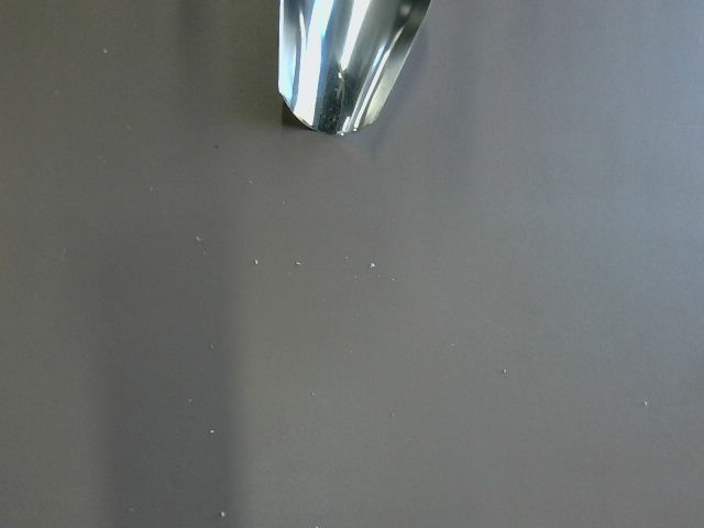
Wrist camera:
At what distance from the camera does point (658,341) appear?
33.4 centimeters
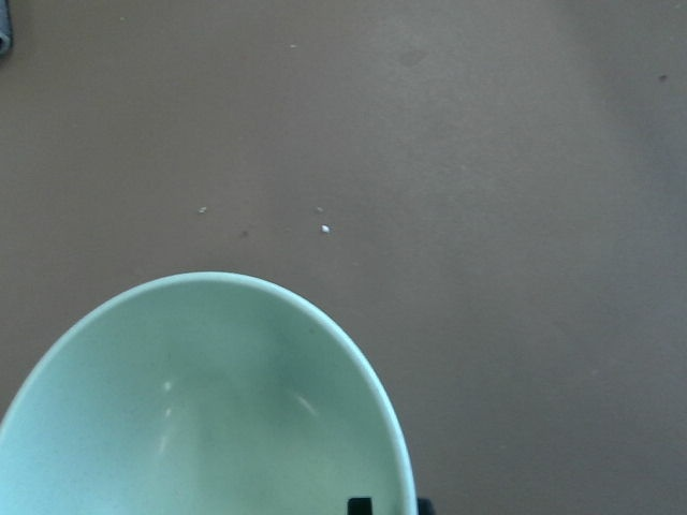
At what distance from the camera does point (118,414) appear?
17.3 centimeters
